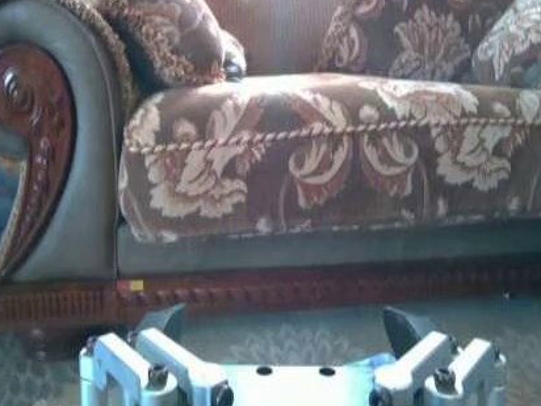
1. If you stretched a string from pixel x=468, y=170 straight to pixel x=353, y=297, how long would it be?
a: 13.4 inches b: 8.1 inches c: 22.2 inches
a
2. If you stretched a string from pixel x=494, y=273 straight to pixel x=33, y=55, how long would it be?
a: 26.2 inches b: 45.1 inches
b
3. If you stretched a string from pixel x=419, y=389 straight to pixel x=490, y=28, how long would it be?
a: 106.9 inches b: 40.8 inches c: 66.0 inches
c
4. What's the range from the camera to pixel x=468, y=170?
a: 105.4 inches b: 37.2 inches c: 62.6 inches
b
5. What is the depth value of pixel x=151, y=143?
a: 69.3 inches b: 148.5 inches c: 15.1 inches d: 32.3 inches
d
